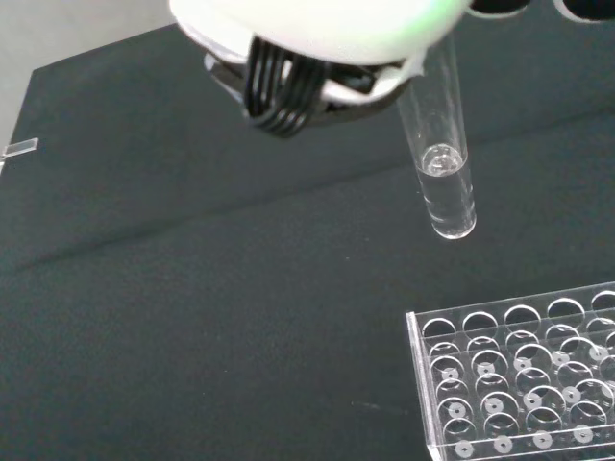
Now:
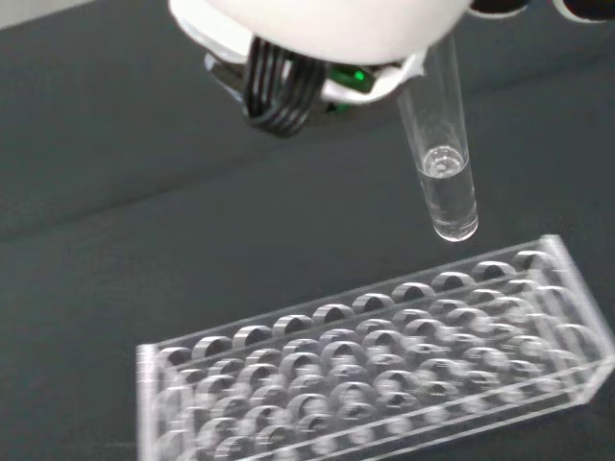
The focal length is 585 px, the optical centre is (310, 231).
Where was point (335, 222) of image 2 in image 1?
[575, 208]
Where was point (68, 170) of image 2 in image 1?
[295, 145]
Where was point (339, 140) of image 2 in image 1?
[575, 123]
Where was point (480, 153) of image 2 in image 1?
out of view
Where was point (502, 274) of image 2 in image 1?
out of view
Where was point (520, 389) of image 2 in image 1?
out of view
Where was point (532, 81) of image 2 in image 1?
out of view
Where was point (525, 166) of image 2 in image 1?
out of view
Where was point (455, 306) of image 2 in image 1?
out of view
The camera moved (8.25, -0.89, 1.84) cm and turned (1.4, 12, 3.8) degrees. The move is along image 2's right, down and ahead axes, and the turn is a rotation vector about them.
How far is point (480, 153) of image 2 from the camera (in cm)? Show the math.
Same point in image 1: out of view, so can't triangulate
Estimated depth ≈ 48.9 cm
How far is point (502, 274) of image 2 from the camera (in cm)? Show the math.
Same point in image 1: out of view, so can't triangulate
Estimated depth ≈ 41.4 cm
